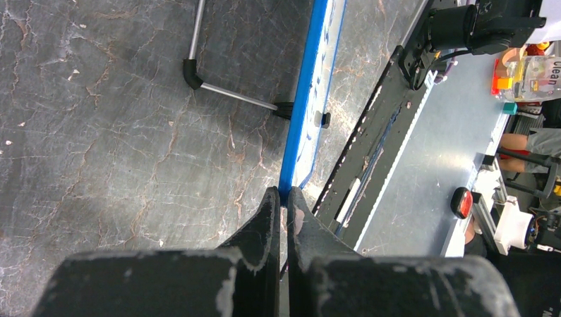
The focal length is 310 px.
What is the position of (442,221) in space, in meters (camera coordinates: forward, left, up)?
(0.681, -0.368, -0.144)

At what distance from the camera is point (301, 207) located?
0.369ft

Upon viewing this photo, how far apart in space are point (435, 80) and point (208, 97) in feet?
1.480

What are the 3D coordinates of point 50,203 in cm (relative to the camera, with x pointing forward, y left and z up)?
(21.6, 16.1, -3.2)

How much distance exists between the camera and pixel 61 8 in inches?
7.89

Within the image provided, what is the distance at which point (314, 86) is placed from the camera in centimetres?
15.4

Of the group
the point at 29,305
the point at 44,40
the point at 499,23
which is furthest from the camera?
the point at 499,23

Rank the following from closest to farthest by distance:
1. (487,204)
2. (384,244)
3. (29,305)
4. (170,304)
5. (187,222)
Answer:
(170,304) < (29,305) < (187,222) < (384,244) < (487,204)

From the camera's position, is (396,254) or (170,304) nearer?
(170,304)

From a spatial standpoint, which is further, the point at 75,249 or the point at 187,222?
the point at 187,222

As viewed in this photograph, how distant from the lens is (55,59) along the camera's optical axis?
0.203m

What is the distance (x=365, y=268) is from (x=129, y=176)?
24.8 cm

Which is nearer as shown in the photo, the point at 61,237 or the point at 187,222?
the point at 61,237

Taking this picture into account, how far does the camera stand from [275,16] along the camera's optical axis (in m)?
0.305

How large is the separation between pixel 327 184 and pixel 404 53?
241mm

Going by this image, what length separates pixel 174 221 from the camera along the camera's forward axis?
277mm

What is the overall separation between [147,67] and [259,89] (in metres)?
0.108

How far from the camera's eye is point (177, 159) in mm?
268

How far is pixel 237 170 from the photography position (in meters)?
0.310

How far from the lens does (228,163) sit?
0.990 feet

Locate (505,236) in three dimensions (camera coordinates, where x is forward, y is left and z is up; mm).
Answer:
(915, -695, -241)

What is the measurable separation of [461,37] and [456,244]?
0.496 m

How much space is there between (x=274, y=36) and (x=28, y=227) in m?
0.257
